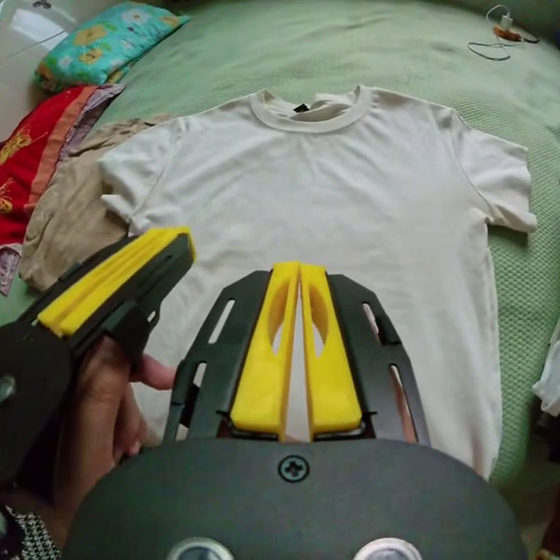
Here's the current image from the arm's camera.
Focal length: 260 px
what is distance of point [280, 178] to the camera About 35.5cm.
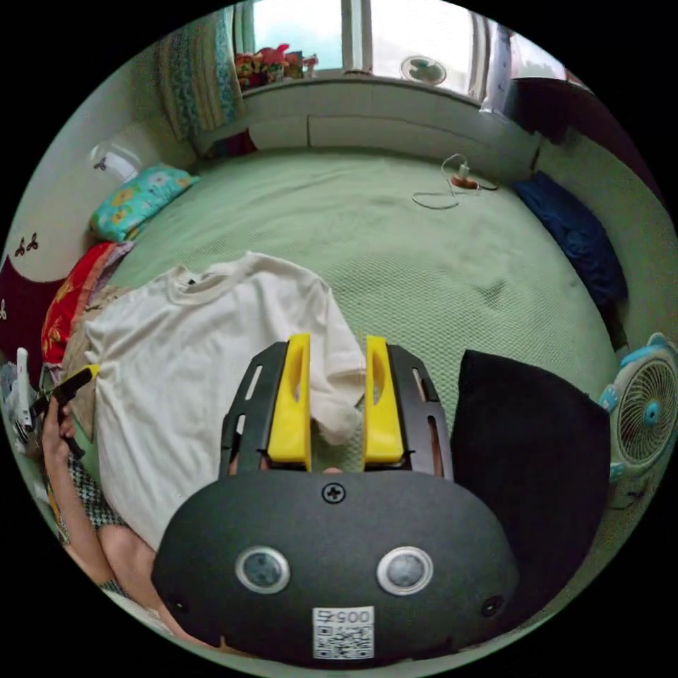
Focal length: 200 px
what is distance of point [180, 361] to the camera About 25.9cm.
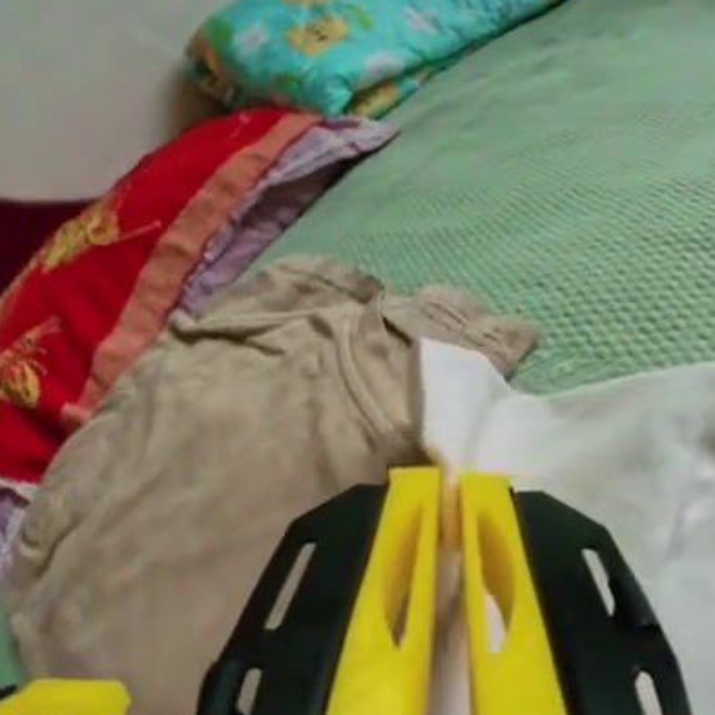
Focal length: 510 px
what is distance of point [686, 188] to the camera About 27.4cm.
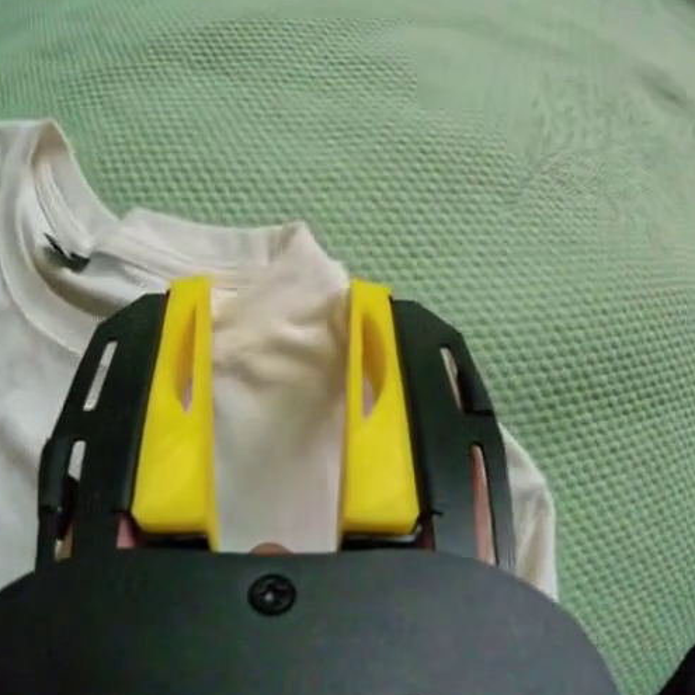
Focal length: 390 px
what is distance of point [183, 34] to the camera About 22.7cm.
